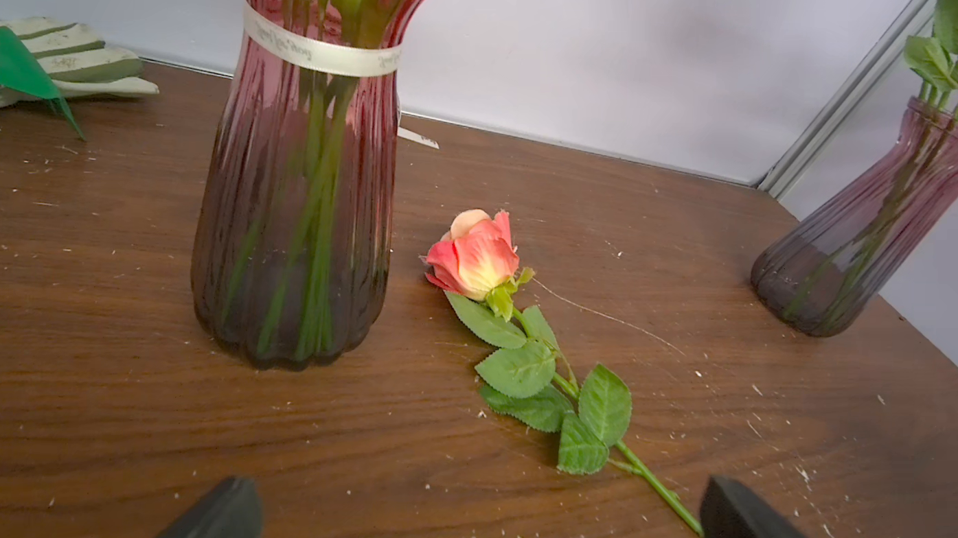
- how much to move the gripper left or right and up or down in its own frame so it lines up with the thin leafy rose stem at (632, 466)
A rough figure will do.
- right: 98 millimeters, down: 167 millimeters
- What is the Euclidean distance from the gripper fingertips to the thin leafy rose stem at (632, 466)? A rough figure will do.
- 233 millimeters
